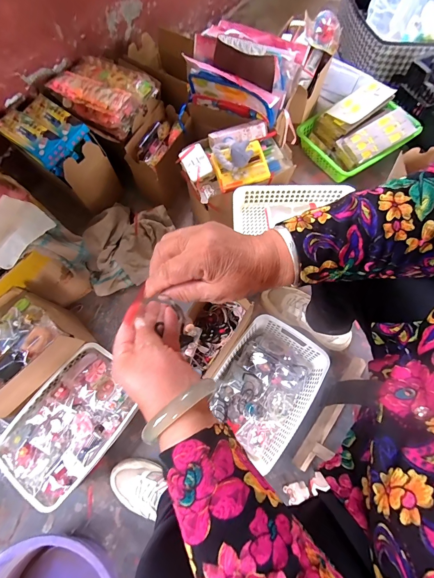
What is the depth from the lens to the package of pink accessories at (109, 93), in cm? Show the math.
Edges: (61, 72), (140, 125)
Physical size across the view ≈ 25.6 cm
Size in the image = √((140 - 61)² + (125 - 72)²) = 95 px
Focal length ≈ 300 px
Depth = focal length × physical size / size in the image = 300 × 25.6 / 95 = 80.8 cm
